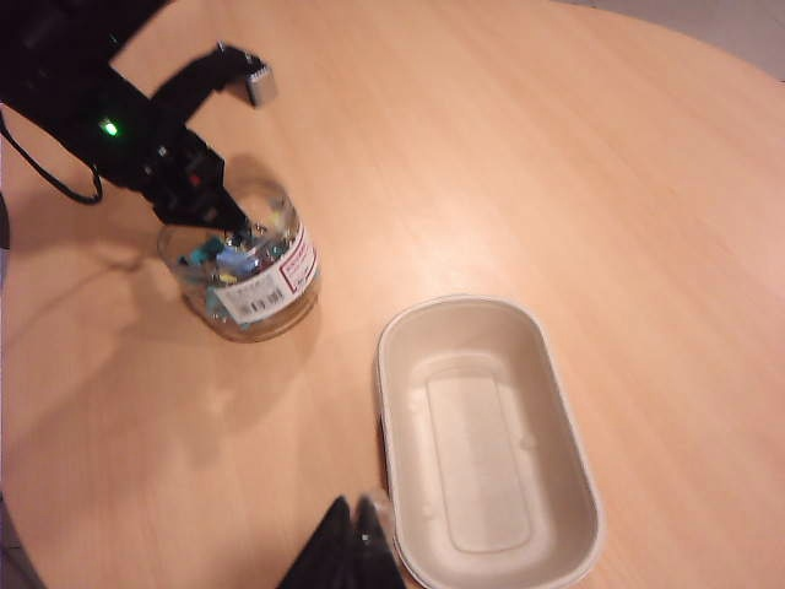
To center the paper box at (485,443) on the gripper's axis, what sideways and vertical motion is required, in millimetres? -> 63 mm to the right, 205 mm down
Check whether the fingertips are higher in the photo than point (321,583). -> yes
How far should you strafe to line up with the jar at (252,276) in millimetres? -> 98 mm to the left
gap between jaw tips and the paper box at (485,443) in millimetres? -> 300 mm
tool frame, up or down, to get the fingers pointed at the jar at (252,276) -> down
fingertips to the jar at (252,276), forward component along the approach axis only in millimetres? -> 270 mm
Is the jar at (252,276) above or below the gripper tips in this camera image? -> above
